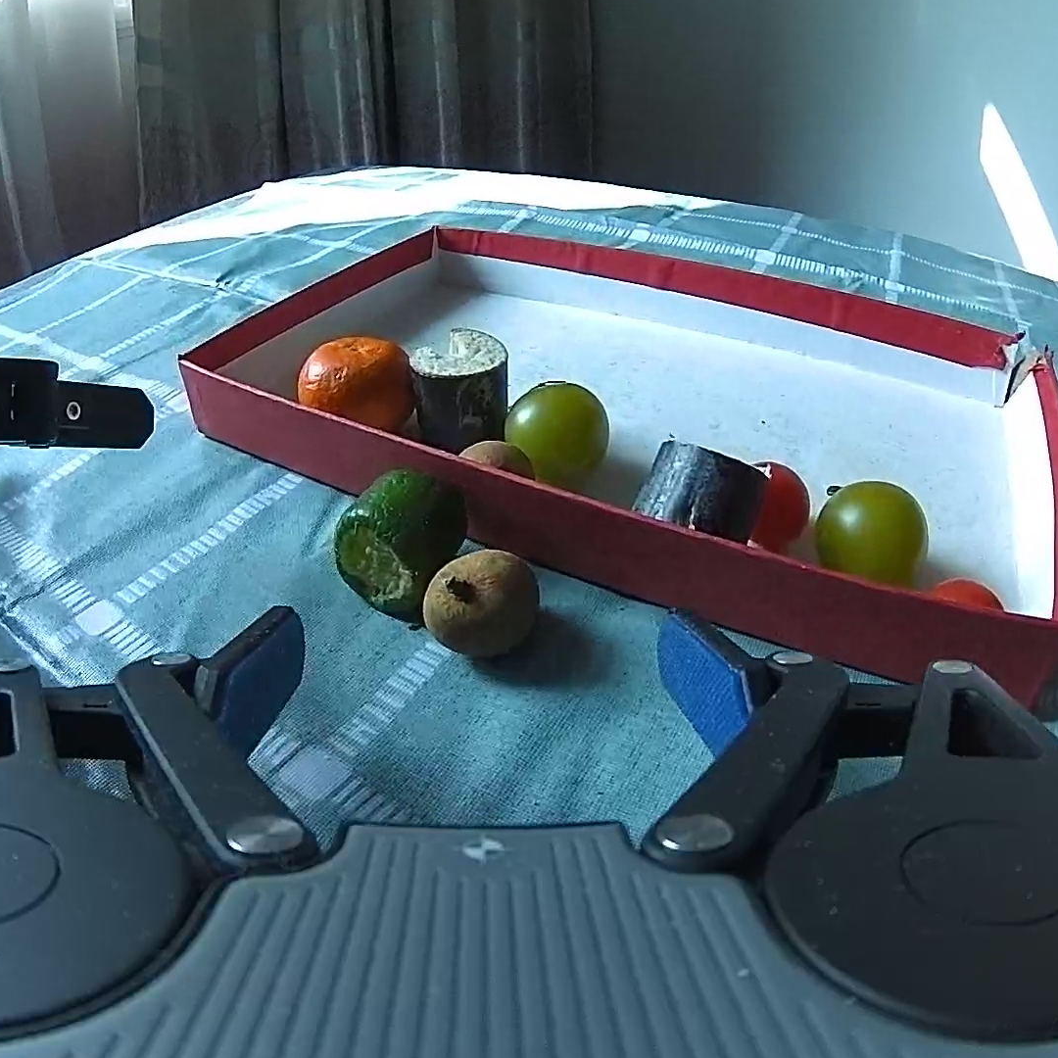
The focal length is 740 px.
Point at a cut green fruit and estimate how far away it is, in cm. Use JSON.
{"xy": [404, 527], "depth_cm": 19.4}
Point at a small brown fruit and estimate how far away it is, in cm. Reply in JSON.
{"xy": [480, 602], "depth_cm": 17.4}
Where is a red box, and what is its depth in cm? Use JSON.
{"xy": [840, 372], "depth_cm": 30.3}
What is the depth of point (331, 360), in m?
0.260
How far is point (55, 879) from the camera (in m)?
0.045
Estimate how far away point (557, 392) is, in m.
0.236
